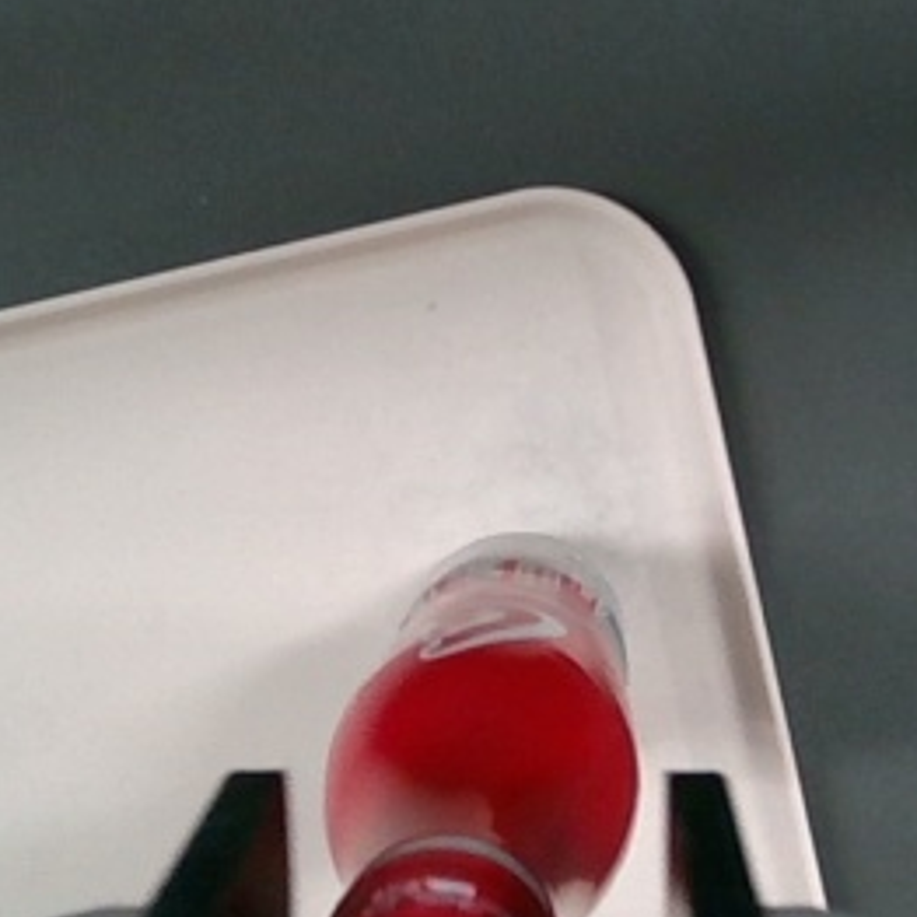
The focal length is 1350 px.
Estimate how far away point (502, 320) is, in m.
0.324
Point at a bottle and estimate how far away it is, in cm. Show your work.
Pixel: (481, 789)
Edge pixels: (328, 789), (604, 881)
Span in the image = √((604 − 328)² + (881 − 789)²) = 291 px
Real span ≈ 4.5 cm
Depth = focal length × real span / span in the image = 1350 × 4.5 / 291 = 20.9 cm
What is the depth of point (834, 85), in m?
0.323
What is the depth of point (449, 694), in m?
0.207
